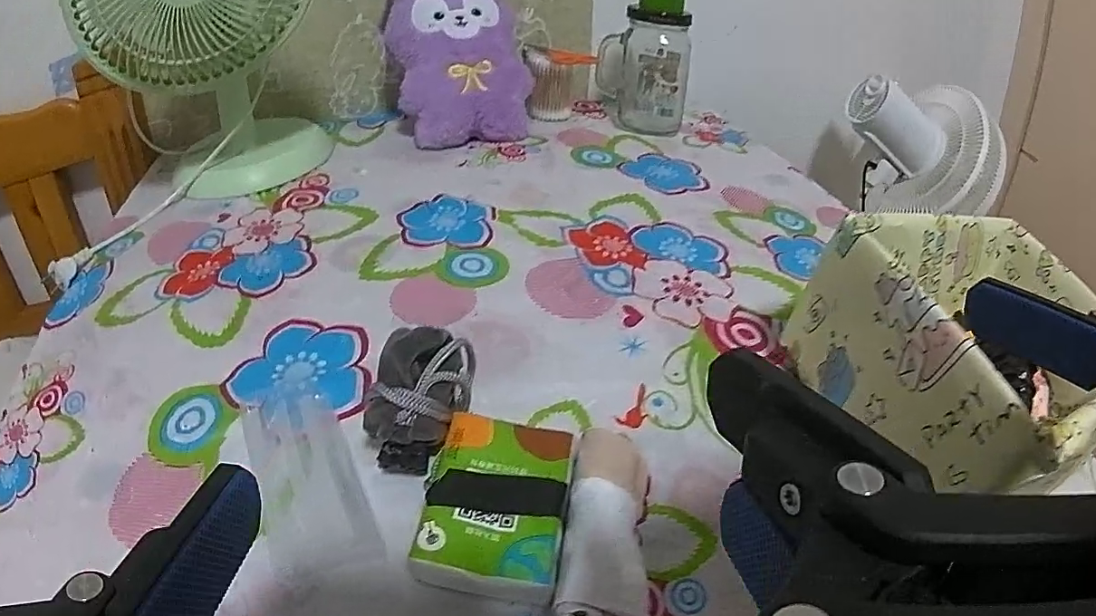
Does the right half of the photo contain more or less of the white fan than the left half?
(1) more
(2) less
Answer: (1)
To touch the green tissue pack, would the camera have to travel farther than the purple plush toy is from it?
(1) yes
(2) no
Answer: (2)
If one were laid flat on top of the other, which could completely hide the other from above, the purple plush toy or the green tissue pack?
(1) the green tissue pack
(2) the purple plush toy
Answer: (2)
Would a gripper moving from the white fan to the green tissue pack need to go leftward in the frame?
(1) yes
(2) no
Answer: (1)
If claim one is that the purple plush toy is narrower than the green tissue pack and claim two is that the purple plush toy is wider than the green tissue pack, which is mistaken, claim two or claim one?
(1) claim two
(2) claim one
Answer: (2)
